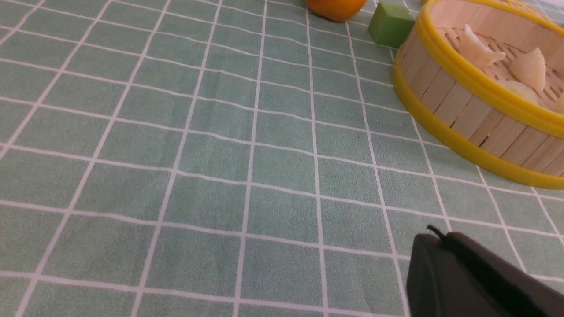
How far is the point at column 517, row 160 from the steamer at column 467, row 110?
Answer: 5.7cm.
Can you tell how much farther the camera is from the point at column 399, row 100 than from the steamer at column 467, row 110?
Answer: 5.7cm.
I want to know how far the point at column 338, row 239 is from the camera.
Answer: 24.7cm.
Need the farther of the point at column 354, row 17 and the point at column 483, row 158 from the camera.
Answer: The point at column 354, row 17.
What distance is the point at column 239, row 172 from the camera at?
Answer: 26.4cm.
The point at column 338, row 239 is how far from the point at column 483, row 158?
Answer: 16.3cm.
